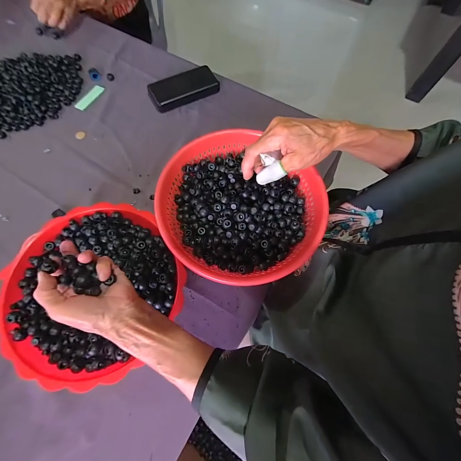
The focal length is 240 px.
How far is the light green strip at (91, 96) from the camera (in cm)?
55.5
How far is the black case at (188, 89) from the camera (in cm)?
55.5
